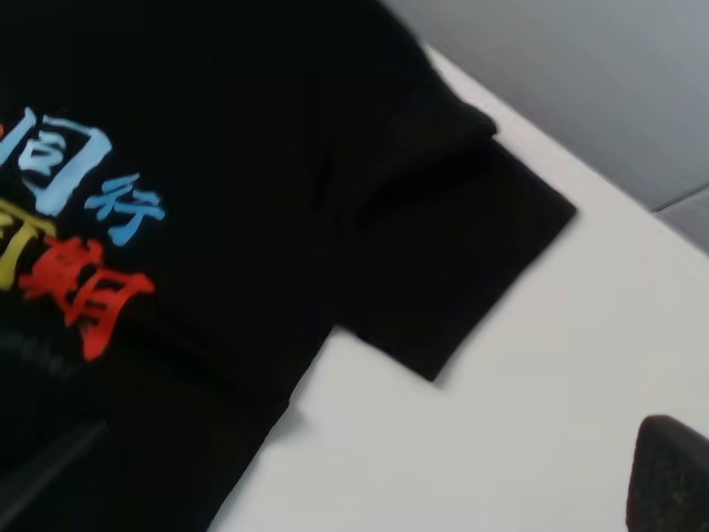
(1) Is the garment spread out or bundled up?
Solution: It is spread out, with a few wrinkles near the shoulder.
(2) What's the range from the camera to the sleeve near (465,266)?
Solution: The camera sees the sleeve near (465,266) at a depth of 0.486 meters.
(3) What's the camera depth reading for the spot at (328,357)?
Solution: The photo places the spot at (328,357) at a depth of 0.444 meters.
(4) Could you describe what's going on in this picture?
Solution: A dark T-shirt with colourful brush-style characters printed on it is spread out on a pale surface, with one short sleeve pointing out to the side. A grey area with a thin seam is visible at the upper right. Dark, blurry shapes, probably parts of the gripper, poke in at the lower left and lower right edges.
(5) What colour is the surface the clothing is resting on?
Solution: It is white or off-white.
